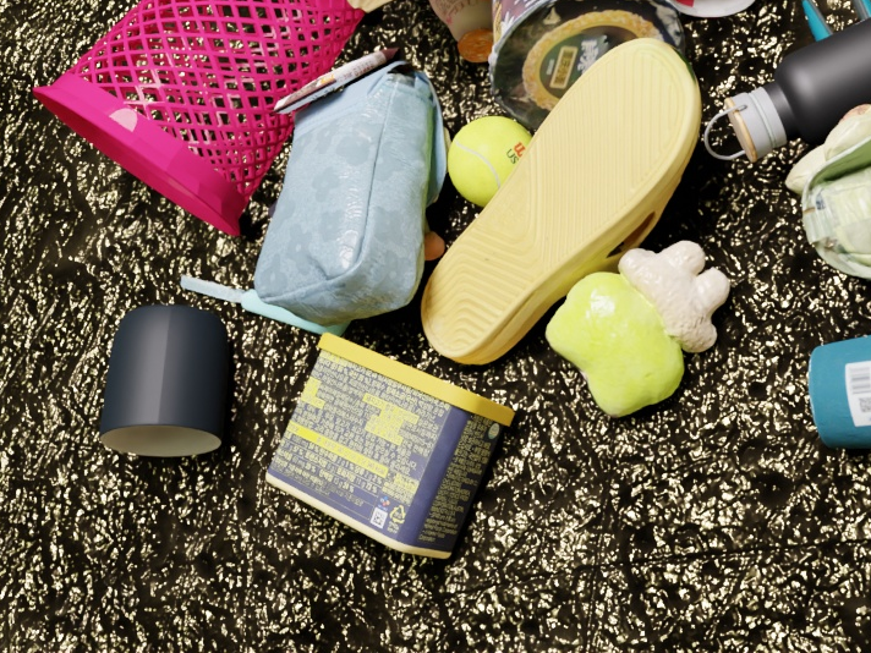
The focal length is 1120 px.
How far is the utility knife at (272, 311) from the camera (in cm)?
87.6
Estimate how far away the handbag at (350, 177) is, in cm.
80.2
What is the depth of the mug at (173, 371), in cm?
84.9
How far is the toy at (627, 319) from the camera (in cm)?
70.8
